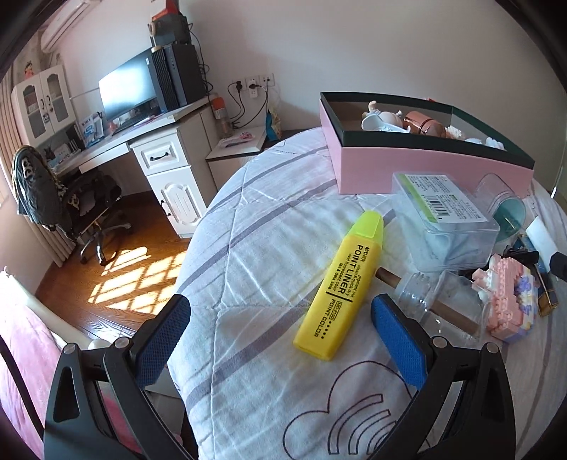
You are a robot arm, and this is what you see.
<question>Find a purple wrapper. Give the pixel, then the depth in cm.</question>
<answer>I don't see a purple wrapper.</answer>
<question>Find the distance between the point at (413, 197) and the camera. No need to be exact. Answer in a sentence.</question>
<answer>That's 12 cm.</answer>
<question>Depth reading at the point at (195, 388)? No need to be exact. Answer in a sentence.</question>
<answer>The camera is 9 cm from the point at (195, 388).</answer>
